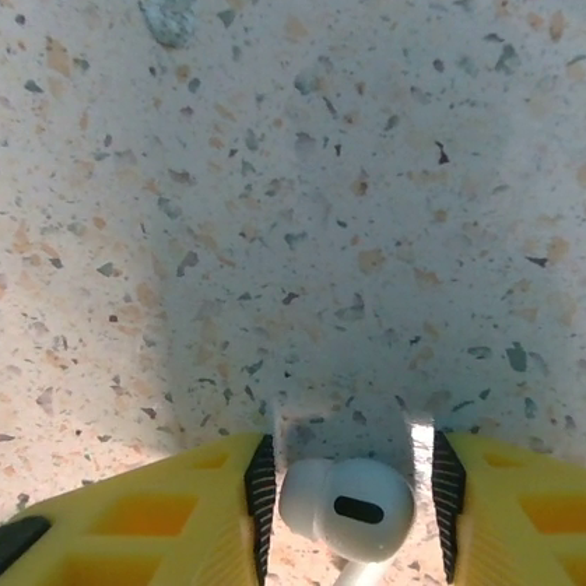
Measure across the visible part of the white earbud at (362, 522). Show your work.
True size ≈ 2.1 cm
Edges: (286, 522), (411, 522)
Apparent size = 411 - 286 = 125 px
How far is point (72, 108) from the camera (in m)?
0.082
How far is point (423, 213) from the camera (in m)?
0.082
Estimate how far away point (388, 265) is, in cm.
8.4
